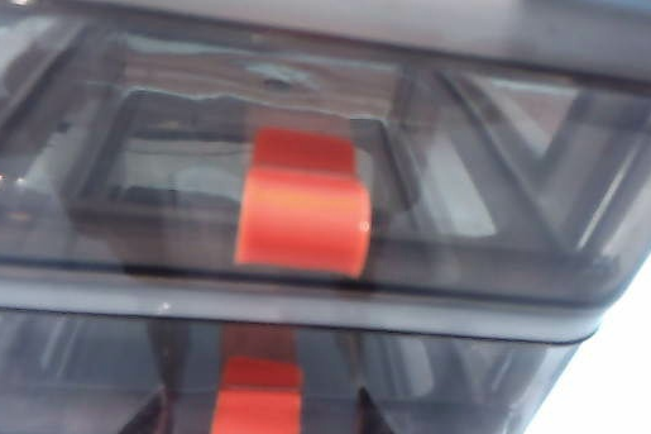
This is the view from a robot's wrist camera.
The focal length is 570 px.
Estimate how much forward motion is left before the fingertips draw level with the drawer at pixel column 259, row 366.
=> 9 mm
